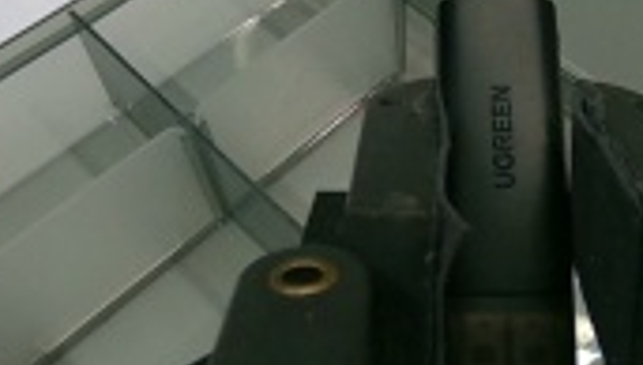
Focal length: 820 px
For this photo, is the spot at column 144, row 321 or the spot at column 501, row 220 closer to the camera?
the spot at column 501, row 220

How far is the black USB adapter at pixel column 501, row 141 from where the picture was taken in cm? Round it.
approx. 9 cm

Estimate how far from the lens the spot at column 321, row 84 is. [cm] Round it.
approx. 21 cm

